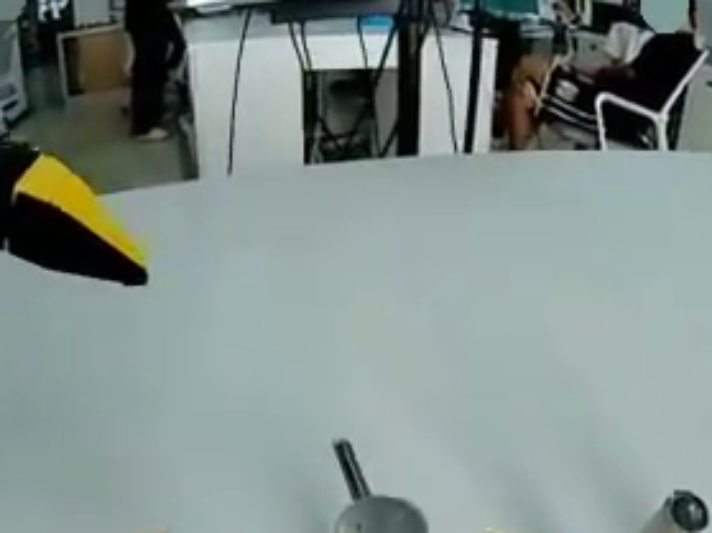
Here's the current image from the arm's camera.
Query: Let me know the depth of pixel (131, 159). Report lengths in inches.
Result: 125.5
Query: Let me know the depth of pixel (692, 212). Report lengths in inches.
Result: 17.8
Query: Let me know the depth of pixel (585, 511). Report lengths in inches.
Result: 6.9
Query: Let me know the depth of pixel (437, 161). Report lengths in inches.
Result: 20.5
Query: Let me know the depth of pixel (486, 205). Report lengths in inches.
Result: 16.7
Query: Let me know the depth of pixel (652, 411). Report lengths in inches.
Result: 8.7
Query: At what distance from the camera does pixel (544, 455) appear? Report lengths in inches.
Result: 7.9
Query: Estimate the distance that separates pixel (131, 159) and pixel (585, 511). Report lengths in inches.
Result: 136.0
